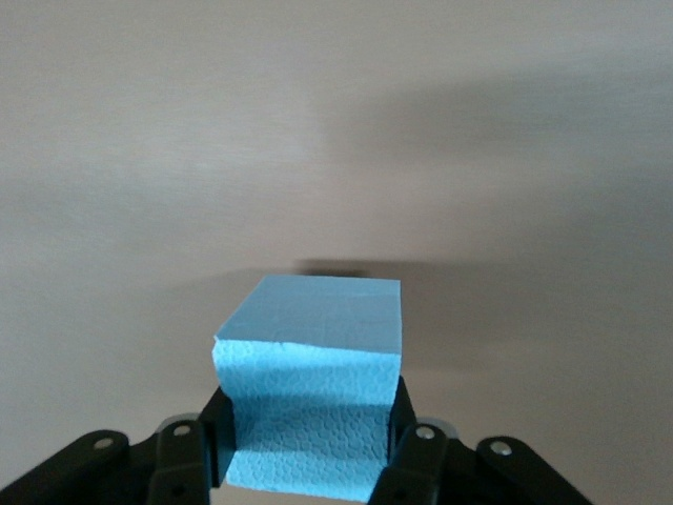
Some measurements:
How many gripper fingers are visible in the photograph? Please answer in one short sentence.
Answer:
Two gripper fingers are visible.
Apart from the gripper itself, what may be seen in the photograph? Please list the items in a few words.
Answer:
A blue block and a plain greyish surface.
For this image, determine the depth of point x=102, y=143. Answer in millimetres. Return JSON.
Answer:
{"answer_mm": 198}
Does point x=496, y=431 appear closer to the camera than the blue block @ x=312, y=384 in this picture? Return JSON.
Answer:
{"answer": false}
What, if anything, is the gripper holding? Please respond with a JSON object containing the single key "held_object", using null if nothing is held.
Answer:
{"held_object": "blue block"}
